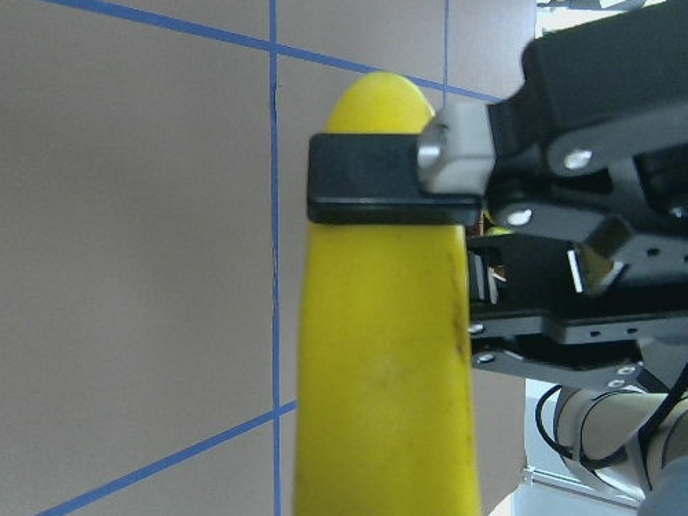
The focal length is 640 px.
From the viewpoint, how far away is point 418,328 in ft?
0.450

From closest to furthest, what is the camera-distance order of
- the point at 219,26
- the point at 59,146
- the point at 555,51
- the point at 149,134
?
the point at 555,51 < the point at 59,146 < the point at 149,134 < the point at 219,26

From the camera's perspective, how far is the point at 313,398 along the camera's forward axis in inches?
5.51

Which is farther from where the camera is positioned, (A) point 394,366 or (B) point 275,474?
(B) point 275,474

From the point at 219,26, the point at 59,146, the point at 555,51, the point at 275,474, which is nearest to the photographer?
the point at 555,51

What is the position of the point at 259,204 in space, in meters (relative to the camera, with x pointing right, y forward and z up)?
(-0.089, 0.670, 0.057)

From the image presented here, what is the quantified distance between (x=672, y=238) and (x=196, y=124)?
51.4cm

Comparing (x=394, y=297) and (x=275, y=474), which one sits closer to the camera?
(x=394, y=297)

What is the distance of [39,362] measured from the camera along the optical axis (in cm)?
48.5

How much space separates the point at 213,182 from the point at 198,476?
0.289 metres

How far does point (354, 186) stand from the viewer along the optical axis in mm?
139

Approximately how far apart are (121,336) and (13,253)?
11.9 cm

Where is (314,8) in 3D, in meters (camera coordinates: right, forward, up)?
(-0.034, 0.718, 0.283)

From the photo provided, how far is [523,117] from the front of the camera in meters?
0.124

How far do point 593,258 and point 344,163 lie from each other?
7.2 cm

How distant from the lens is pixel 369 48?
814mm

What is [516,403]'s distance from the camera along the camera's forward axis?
1.338 meters

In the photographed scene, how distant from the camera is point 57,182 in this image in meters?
0.485

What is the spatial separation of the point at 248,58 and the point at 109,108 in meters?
0.175

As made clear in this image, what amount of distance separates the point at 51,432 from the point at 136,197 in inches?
7.89

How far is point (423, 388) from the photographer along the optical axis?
0.442 ft

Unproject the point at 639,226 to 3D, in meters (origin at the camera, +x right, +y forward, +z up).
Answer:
(0.062, 0.135, 0.007)

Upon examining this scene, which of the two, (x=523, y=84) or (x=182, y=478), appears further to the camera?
(x=182, y=478)
